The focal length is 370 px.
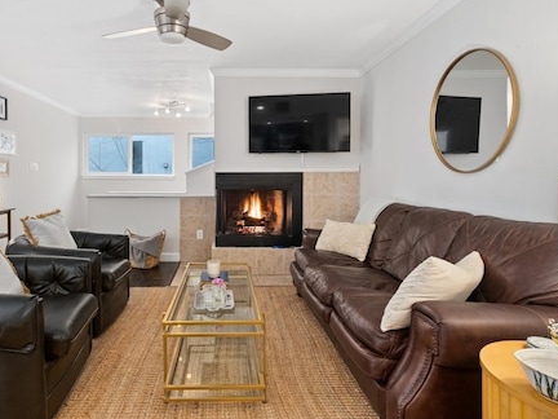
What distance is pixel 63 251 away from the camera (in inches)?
100

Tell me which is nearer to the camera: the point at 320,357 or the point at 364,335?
the point at 364,335

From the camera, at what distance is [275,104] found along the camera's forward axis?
4.23m

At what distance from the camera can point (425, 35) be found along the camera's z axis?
3.11 m

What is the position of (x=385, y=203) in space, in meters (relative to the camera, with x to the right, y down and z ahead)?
(0.95, -0.06, 3.60)

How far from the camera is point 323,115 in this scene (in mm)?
4261

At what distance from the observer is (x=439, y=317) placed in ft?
4.98

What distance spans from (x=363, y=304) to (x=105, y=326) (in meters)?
1.93

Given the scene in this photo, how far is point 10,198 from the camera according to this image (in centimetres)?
437

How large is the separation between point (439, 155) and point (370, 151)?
4.51ft

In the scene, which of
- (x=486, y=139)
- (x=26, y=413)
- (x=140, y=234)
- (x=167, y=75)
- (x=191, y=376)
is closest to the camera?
(x=26, y=413)

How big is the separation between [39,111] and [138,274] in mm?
2927

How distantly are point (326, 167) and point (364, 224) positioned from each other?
116 cm

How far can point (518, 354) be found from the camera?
124 centimetres

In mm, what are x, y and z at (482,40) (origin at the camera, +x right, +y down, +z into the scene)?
(1257, -1068, 2500)

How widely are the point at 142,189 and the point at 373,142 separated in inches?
168

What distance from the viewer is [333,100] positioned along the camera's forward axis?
424 centimetres

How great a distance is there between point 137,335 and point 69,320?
100 cm

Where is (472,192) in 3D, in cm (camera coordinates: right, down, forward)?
(126, -13, 270)

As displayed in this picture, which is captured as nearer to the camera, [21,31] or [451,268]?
[451,268]

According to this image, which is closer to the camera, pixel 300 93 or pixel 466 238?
pixel 466 238

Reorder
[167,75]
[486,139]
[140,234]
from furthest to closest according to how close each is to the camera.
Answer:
[140,234] > [167,75] > [486,139]

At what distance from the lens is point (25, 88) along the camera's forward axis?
452 cm
